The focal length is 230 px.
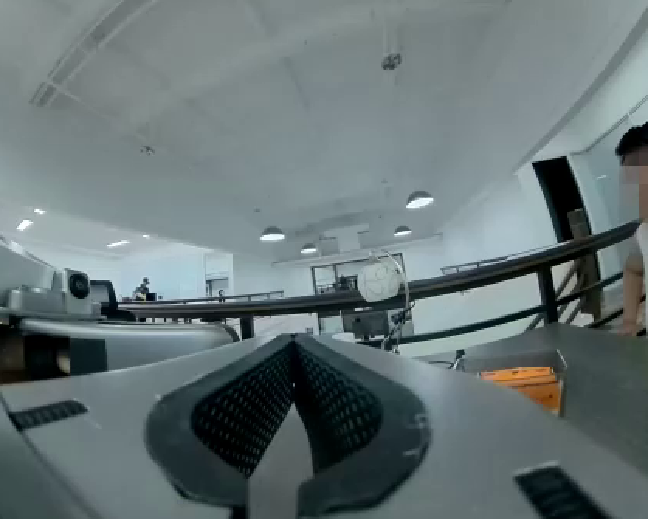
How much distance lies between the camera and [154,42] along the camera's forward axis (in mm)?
1436

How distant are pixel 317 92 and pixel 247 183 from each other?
6.934ft

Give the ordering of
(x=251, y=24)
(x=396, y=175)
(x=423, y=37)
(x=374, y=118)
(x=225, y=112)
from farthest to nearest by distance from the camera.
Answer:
(x=396, y=175), (x=374, y=118), (x=225, y=112), (x=423, y=37), (x=251, y=24)

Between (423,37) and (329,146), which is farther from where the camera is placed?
(329,146)

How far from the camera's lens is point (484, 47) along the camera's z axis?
6.565 feet

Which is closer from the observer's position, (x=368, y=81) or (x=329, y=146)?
(x=368, y=81)

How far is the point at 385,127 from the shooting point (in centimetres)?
332.9

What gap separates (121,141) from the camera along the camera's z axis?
2346 millimetres

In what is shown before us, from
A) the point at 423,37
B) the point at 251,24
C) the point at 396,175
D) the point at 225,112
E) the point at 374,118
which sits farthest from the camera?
the point at 396,175

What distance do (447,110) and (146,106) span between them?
4.44 meters

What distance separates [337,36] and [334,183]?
8.878 feet

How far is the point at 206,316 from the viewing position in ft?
3.86

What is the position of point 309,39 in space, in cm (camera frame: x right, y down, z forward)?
(-9.7, -238.2, 189.4)

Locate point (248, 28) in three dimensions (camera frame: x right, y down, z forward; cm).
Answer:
(-72.4, -237.4, 164.5)

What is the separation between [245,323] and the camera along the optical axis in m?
1.12

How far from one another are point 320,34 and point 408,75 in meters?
1.33

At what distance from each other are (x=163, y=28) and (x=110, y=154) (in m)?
2.00

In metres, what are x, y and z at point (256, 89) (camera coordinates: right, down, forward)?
(-0.803, -2.103, 2.353)

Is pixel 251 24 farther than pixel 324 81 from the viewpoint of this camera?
No

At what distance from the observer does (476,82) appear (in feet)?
8.25

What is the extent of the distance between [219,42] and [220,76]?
0.43 metres

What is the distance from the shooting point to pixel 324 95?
2.62 metres

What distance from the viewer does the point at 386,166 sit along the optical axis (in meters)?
4.22
